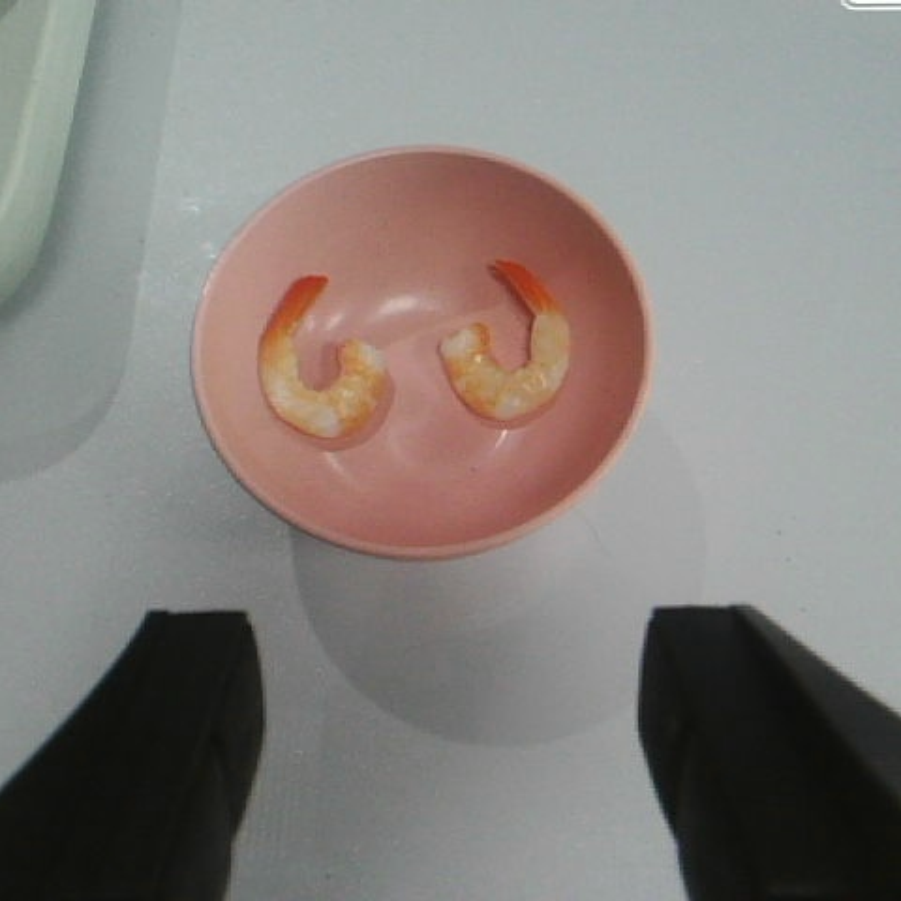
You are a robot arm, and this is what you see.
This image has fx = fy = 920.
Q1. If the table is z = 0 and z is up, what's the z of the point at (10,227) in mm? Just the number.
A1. 55

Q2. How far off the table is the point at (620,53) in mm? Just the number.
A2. 0

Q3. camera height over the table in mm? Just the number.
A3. 299

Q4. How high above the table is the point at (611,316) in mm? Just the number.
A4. 43

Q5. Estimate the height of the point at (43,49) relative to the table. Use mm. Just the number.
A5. 60

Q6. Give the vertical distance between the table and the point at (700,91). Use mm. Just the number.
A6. 0

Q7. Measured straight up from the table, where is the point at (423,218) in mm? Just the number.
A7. 38

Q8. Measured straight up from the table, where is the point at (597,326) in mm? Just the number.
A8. 35

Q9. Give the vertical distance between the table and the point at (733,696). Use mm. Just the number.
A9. 200

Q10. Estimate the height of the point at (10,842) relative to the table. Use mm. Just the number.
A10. 217

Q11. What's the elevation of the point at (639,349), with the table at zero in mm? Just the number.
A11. 53

